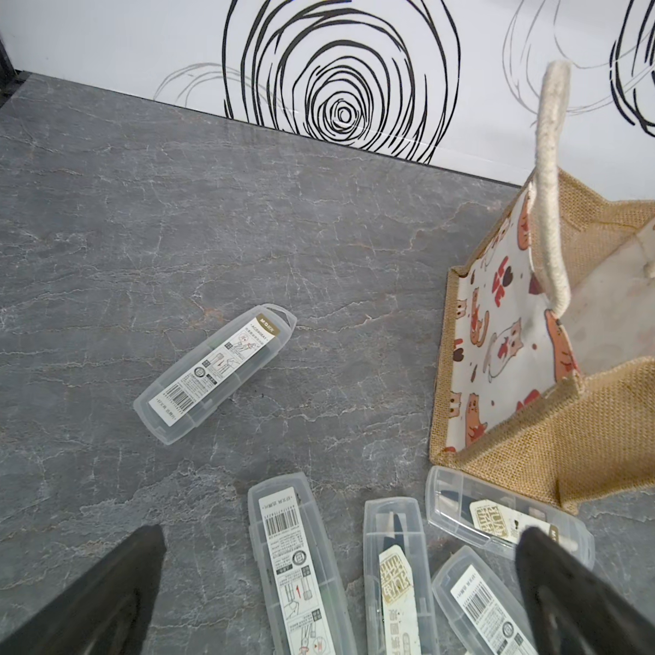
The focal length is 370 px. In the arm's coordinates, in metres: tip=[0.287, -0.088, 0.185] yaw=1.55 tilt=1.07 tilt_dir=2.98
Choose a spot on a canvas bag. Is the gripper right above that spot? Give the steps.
Canvas bag: at (639, 417)
Where the gripper would land: (276, 568)
Offset right in the picture ~ 0.212 m
Offset up in the picture ~ 0.074 m
Picture right, in the arm's axes = (cos(yaw), sin(yaw)) = (cos(1.55), sin(1.55)) = (0.021, 1.000)
Picture up, in the arm's axes = (-sin(yaw), cos(yaw)) = (-1.000, 0.021)
Move = offset right * picture right + offset up * picture up = 0.212 * (0.021, 1.000) + 0.074 * (-1.000, 0.021) = (-0.070, 0.214) m
Goal = tip + move = (0.287, -0.088) + (-0.070, 0.214) = (0.217, 0.126) m
Length of the move = sqrt((-0.070)**2 + 0.214**2) = 0.225 m
Lined up (within 0.02 m)? 0.225 >= 0.02, so no
